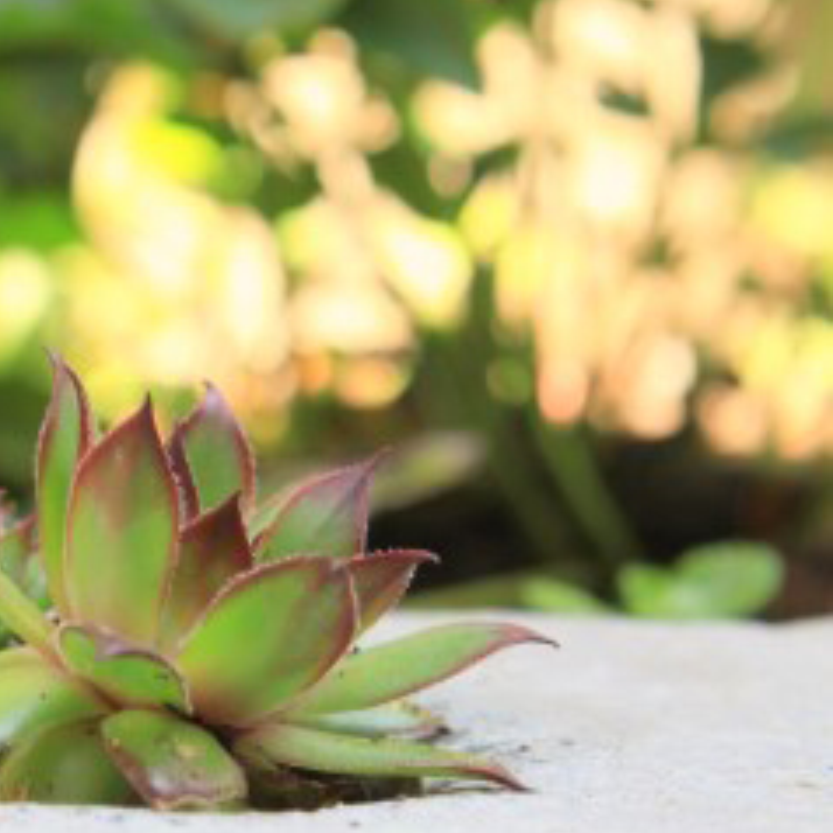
Query: Tell me the distance between the pointed succulent leaf seen at (365, 757) and the succulent rosette seen at (169, 628). In m, please. Digits only.
Result: 0.027
Query: Work out how far the succulent rosette seen at (169, 628) is from the camera's viewpoint. In m, please. Digits only.
Result: 0.437
Query: Please report the distance between the lens and the pointed succulent leaf seen at (365, 757). In m, please. Digits only.
Result: 0.435
Query: Find the real distance, not the image one, between the point at (218, 477) and the point at (71, 670). In m, please. Digits only.
Result: 0.035
Query: Where along the depth axis is the point at (187, 750), counting from the camera? In m, please. Digits only.
Result: 0.437
